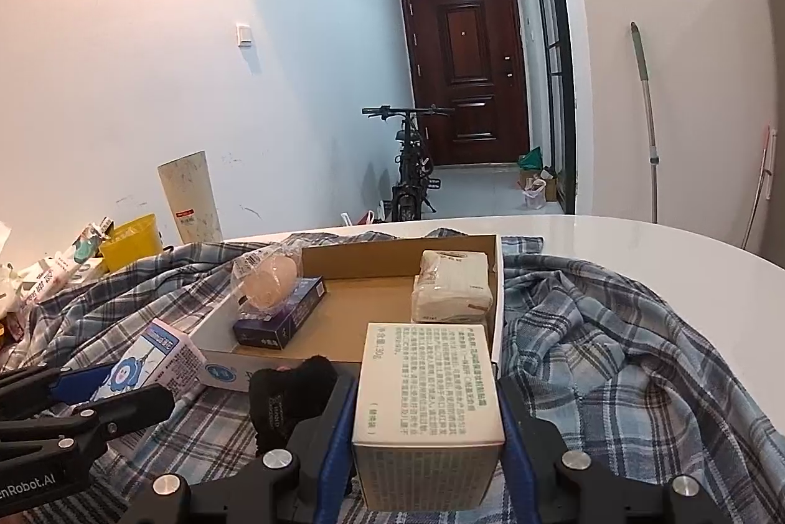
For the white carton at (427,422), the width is 4.1cm.
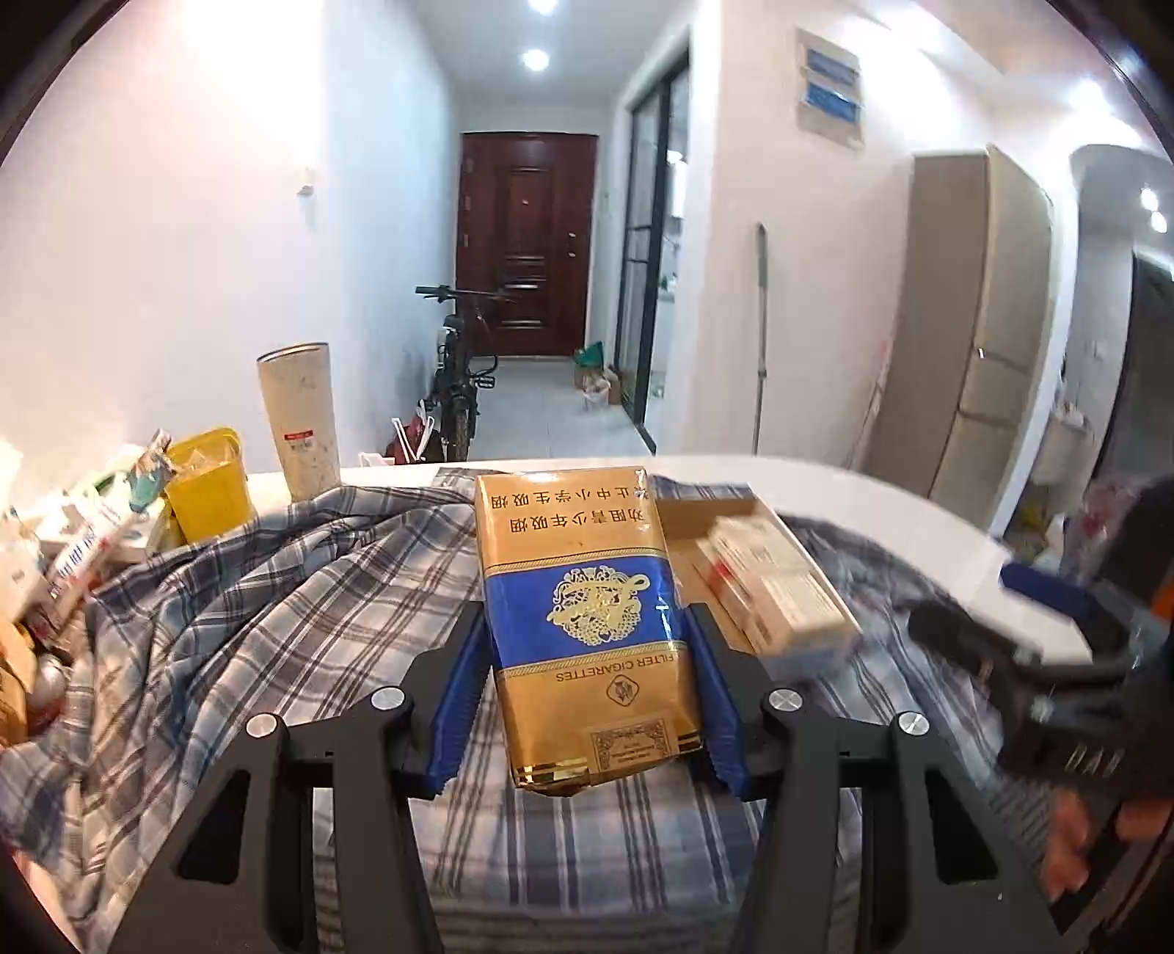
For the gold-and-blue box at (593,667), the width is 4.5cm.
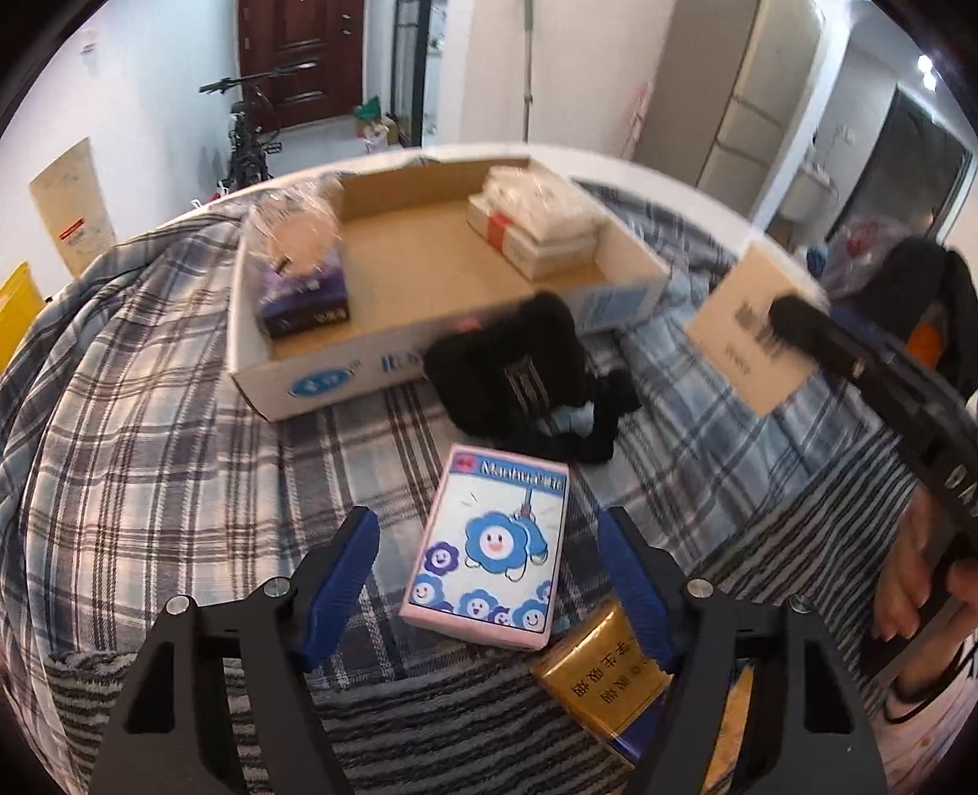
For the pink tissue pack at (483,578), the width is 4.8cm.
